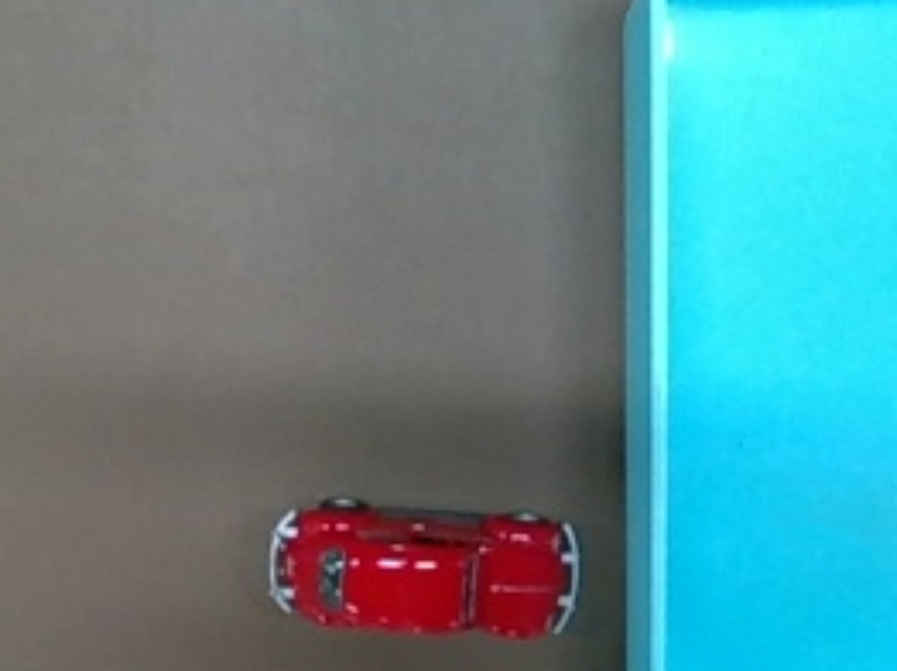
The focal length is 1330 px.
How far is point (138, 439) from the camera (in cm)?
50.7
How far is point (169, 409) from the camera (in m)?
0.505
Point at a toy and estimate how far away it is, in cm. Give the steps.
Position in the image: (347, 563)
Endpoints: (273, 559), (577, 577)
Apparent size = sqrt((577 - 273)^2 + (577 - 559)^2) = 305 px
Actual size: about 11.3 cm
Depth = focal length * actual size / apparent size = 1330 * 11.3 / 305 = 49.3 cm
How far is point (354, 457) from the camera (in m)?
0.507
